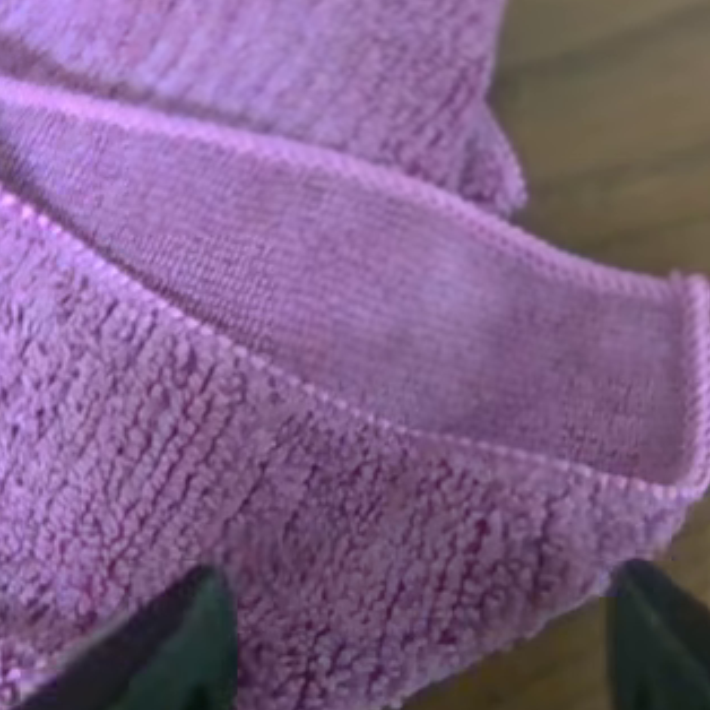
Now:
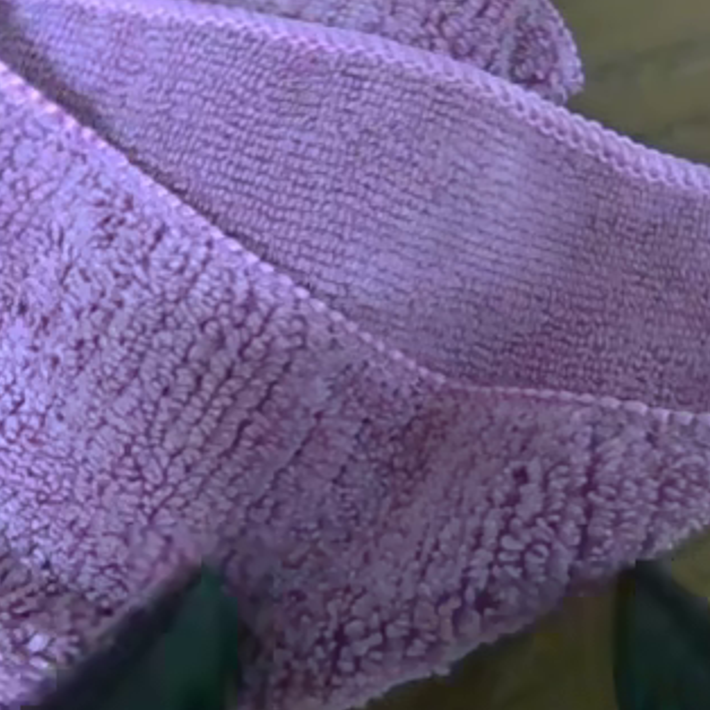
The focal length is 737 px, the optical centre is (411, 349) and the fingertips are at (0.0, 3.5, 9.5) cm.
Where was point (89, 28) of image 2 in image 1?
[69, 135]
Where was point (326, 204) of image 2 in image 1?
[287, 304]
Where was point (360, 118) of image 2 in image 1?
[319, 226]
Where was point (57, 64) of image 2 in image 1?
[38, 167]
